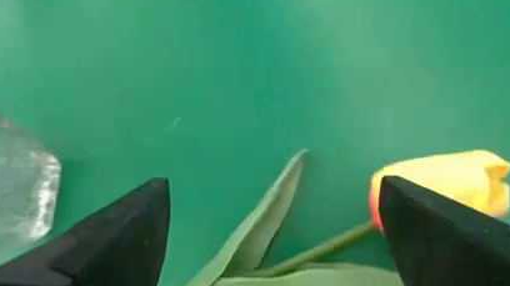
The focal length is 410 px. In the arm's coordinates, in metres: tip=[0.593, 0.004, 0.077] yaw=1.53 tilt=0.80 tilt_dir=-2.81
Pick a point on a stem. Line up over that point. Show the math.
Stem: at (335, 244)
Where the gripper would land: (318, 232)
Offset right in the image: about 0.007 m
Offset up in the image: about -0.005 m
Image right, in the arm's axes = (cos(yaw), sin(yaw)) = (cos(1.53), sin(1.53)) = (0.041, 0.999)
Image up, in the arm's axes = (-sin(yaw), cos(yaw)) = (-0.999, 0.041)
Move = offset right * image right + offset up * image up = 0.007 * (0.041, 0.999) + (-0.005) * (-0.999, 0.041) = (0.005, 0.007) m
Goal = tip + move = (0.593, 0.004) + (0.005, 0.007) = (0.598, 0.011) m
Distance to move = sqrt(0.005^2 + 0.007^2) = 0.009 m
Lined up before the move (within 0.02 m)? 0.009 < 0.02, so yes
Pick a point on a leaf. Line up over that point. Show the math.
Leaf: at (240, 255)
Where the gripper would land: (318, 232)
Offset right in the image: about -0.033 m
Offset up in the image: about -0.008 m
Image right, in the arm's axes = (cos(yaw), sin(yaw)) = (cos(1.53), sin(1.53)) = (0.041, 0.999)
Image up, in the arm's axes = (-sin(yaw), cos(yaw)) = (-0.999, 0.041)
Move = offset right * image right + offset up * image up = -0.033 * (0.041, 0.999) + (-0.008) * (-0.999, 0.041) = (0.007, -0.033) m
Goal = tip + move = (0.593, 0.004) + (0.007, -0.033) = (0.600, -0.029) m
Distance to move = sqrt(0.007^2 + (-0.033)^2) = 0.034 m
Lined up before the move (within 0.02 m)? 0.034 >= 0.02, so no
